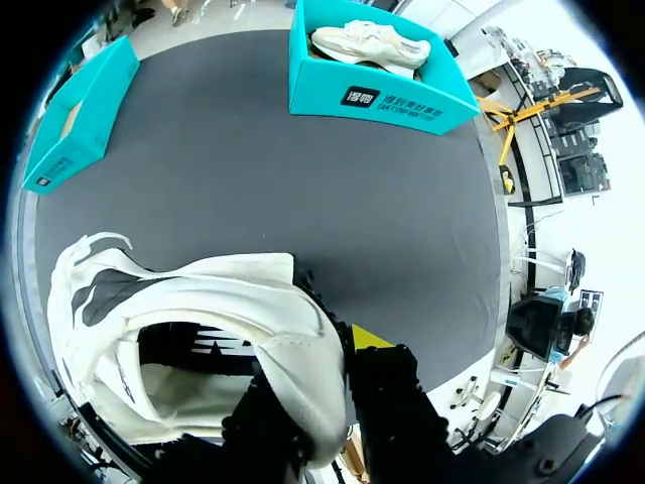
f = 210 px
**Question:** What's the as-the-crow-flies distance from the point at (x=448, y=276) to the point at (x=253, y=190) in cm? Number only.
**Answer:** 43.7

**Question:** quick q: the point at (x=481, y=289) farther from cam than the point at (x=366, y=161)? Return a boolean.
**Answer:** True

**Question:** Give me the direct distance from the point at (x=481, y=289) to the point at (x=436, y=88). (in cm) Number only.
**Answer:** 55.2

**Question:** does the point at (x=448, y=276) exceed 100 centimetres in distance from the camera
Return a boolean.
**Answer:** False

